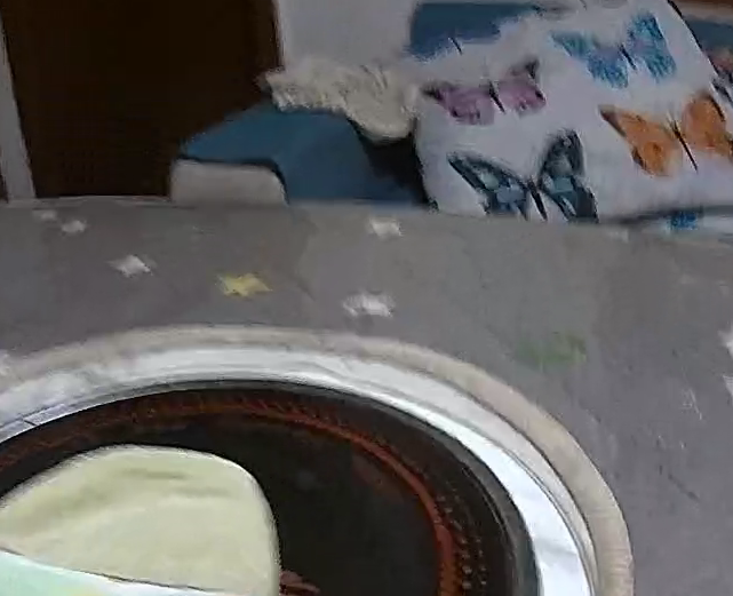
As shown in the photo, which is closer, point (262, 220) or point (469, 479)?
point (469, 479)

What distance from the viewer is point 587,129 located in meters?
1.44

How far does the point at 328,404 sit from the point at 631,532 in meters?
0.13

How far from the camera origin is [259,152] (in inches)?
51.68

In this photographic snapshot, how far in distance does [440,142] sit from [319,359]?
1.18 metres

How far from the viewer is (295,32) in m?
2.05

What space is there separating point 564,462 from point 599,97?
4.236ft

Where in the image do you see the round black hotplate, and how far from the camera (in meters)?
[395,519], 0.267 meters

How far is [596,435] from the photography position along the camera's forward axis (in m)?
0.30

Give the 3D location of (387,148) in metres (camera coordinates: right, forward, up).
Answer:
(0.041, 1.574, 0.281)

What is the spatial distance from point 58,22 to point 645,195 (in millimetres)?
1790

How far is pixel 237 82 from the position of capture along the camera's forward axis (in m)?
2.27

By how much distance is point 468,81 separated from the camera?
1.55 meters

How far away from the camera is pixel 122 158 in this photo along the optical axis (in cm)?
248.5

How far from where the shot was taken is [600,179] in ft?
4.60

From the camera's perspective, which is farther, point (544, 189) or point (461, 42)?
point (461, 42)

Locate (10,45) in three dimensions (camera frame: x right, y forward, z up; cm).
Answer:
(-99.7, 227.4, 79.0)

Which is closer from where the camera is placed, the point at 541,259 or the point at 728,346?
the point at 728,346
